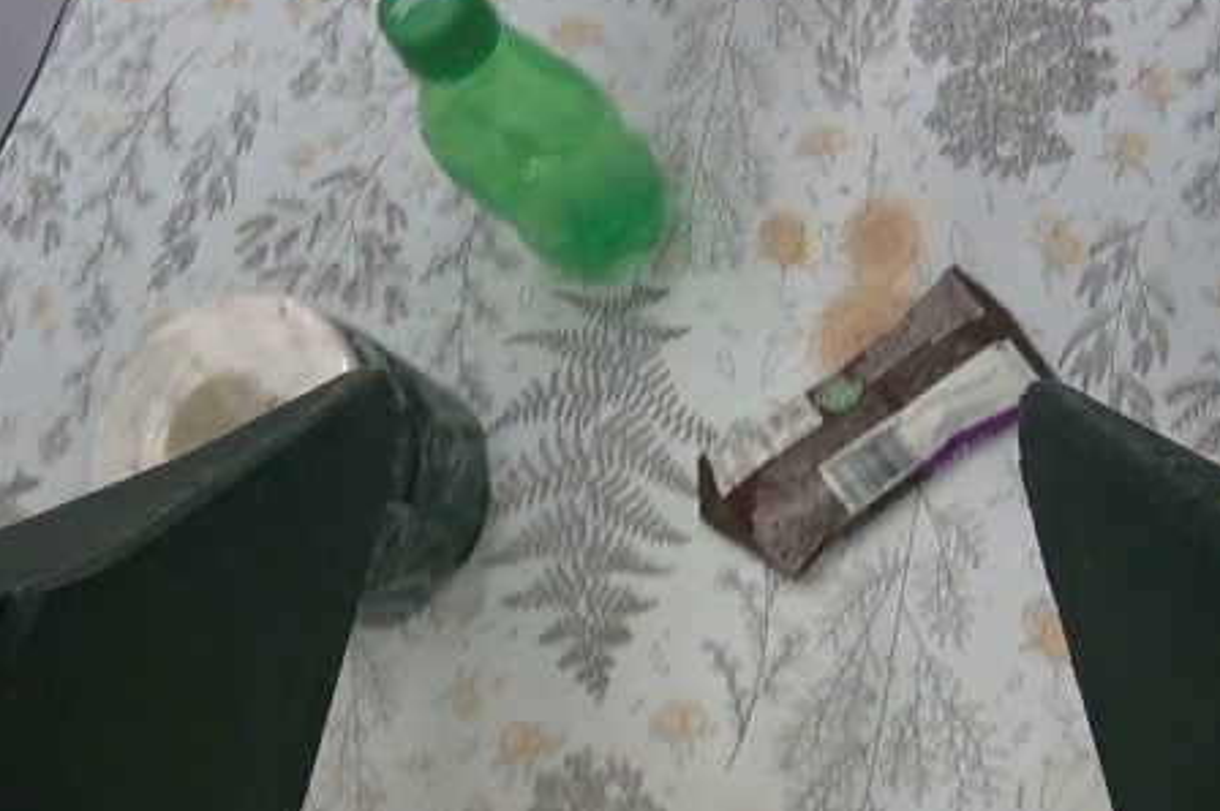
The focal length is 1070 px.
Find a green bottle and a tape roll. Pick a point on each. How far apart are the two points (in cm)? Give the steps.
Green bottle: at (535, 131), depth ≈ 34.0 cm
Tape roll: at (279, 341), depth ≈ 34.4 cm
Offset in the image plane ≈ 10.7 cm
Depth offset = 34.4 - 34.0 = 0.4 cm
Total distance = √(offset in the image plane² + depth offset²) = √(10.7² + 0.4²) = 10.7 cm
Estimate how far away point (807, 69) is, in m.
0.450
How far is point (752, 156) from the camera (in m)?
0.441
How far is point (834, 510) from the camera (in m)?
0.366
